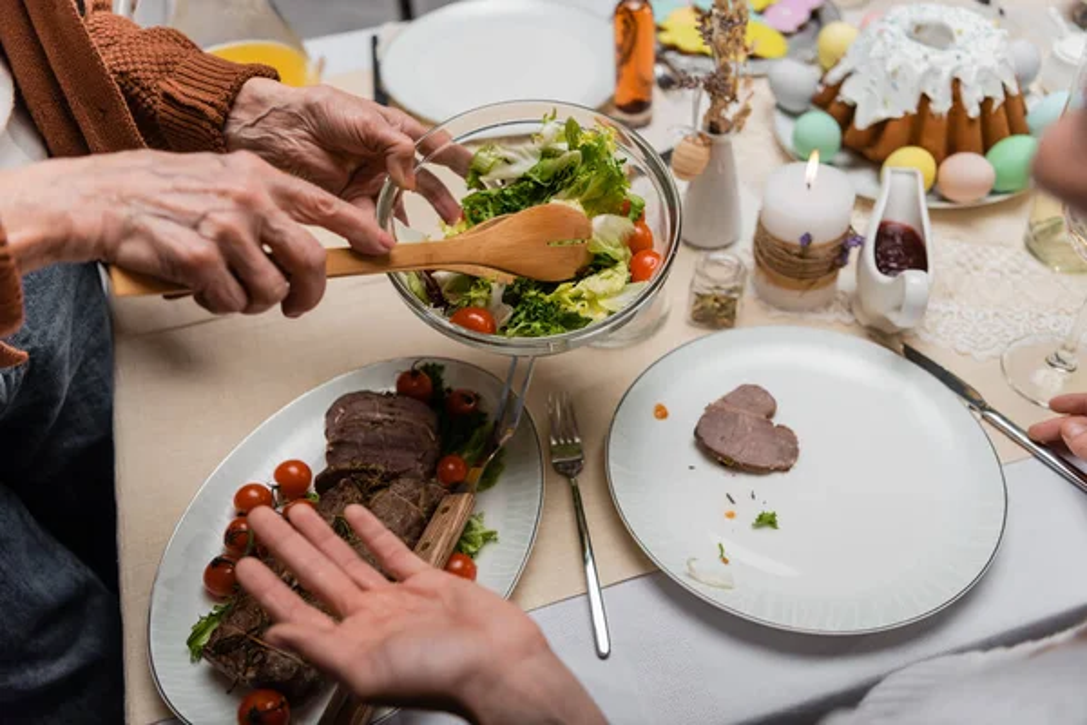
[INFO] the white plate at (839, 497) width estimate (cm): 24.8
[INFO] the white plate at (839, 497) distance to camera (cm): 76.3
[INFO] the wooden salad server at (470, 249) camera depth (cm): 73.6
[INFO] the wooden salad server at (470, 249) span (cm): 28.7
